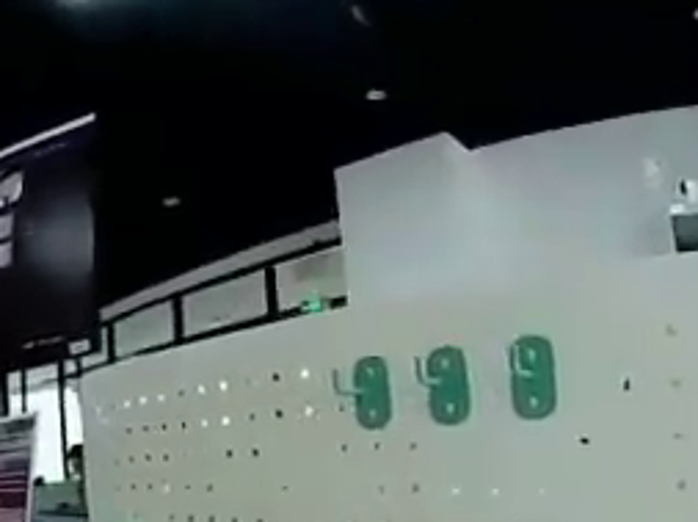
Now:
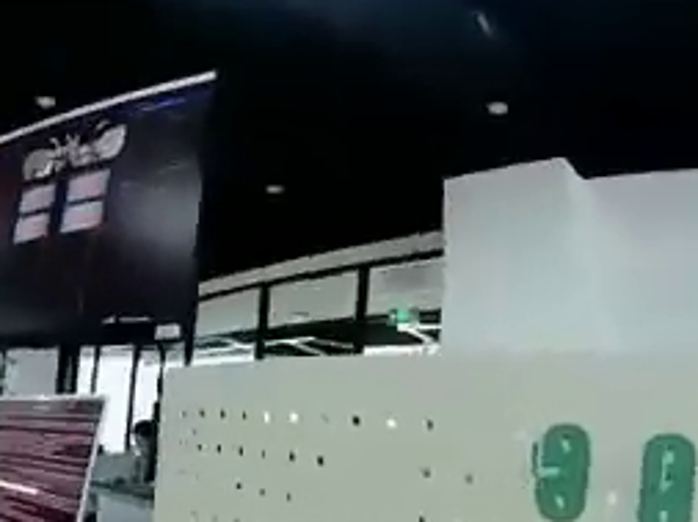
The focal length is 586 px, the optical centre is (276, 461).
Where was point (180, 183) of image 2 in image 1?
[74, 215]
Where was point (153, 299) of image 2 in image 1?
[64, 320]
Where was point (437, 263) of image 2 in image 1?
[338, 250]
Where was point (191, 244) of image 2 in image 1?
[90, 266]
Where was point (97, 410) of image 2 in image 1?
[30, 427]
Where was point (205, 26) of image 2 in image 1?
[89, 59]
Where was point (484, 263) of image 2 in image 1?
[381, 243]
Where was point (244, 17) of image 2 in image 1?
[124, 43]
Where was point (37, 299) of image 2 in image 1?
out of view
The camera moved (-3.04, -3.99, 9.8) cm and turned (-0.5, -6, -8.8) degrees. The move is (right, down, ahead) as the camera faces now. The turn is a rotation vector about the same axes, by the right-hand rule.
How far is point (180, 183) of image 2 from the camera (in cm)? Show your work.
Match in image 1: (74, 215)
Lens distortion: too large to triangulate
Depth: about 61.7 cm
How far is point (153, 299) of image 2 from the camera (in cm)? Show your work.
Match in image 1: (64, 320)
Lens distortion: too large to triangulate
Depth: about 62.6 cm
